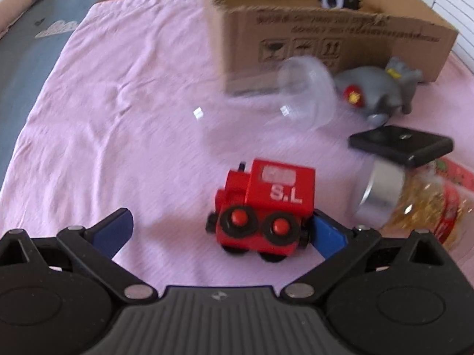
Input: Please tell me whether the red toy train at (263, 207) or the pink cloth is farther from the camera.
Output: pink cloth
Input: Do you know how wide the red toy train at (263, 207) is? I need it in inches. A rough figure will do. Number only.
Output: 2
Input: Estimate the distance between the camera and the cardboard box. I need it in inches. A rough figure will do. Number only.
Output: 7
